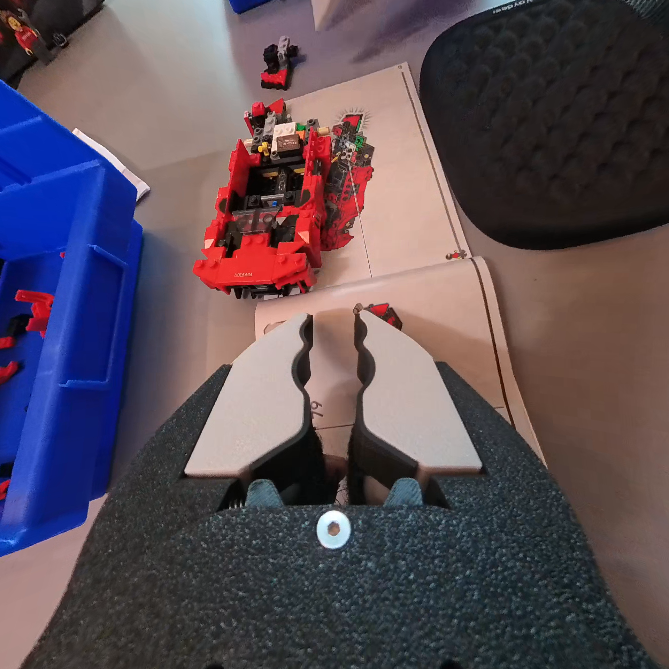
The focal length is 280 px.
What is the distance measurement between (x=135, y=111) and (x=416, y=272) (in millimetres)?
320

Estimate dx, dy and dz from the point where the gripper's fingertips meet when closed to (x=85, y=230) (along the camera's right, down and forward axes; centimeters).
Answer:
(-13.9, -4.9, 1.2)

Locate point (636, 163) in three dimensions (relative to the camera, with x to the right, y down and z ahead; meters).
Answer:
(0.151, -0.085, 0.140)

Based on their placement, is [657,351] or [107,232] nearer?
[657,351]

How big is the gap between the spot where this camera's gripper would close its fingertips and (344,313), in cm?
1.3

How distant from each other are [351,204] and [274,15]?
24.7cm

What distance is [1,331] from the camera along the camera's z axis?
21.5 cm

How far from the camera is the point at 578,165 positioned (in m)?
0.146

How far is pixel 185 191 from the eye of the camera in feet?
0.738

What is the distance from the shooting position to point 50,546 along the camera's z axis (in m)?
0.160

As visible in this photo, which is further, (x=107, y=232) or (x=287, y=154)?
(x=287, y=154)

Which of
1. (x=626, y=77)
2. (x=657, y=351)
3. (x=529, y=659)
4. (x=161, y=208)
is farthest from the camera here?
(x=161, y=208)

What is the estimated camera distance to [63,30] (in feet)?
1.110

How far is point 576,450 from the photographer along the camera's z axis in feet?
0.410

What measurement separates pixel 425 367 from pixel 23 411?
0.261m

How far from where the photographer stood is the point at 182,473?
0.207ft

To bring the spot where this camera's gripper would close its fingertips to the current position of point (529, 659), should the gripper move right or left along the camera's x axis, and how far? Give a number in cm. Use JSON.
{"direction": "right", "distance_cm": 2.6}

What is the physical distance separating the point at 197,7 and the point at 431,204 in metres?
0.369

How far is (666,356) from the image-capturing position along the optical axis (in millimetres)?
129

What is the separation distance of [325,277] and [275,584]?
0.495ft

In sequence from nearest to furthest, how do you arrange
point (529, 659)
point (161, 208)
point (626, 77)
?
point (529, 659) < point (626, 77) < point (161, 208)

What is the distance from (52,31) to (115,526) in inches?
22.28

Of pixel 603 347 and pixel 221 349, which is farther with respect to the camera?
pixel 221 349

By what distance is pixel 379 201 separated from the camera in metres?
0.184

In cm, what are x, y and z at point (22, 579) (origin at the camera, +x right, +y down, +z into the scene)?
(-17.6, 13.8, 15.8)

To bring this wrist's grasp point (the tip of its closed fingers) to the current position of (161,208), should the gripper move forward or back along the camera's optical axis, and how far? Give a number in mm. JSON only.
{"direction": "forward", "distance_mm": 80}

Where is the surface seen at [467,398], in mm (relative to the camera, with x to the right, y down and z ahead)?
(38, 18, 80)
